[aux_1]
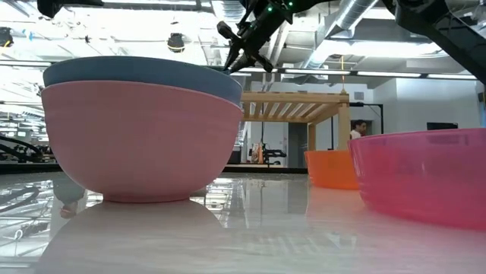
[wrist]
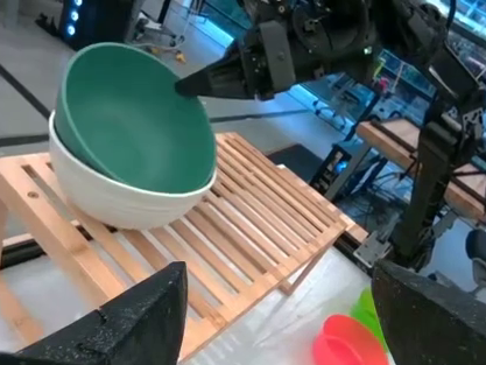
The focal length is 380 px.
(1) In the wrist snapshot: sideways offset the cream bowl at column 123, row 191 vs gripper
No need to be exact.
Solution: left: 4 in
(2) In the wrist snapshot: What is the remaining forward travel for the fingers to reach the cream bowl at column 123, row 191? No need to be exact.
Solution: about 7 in
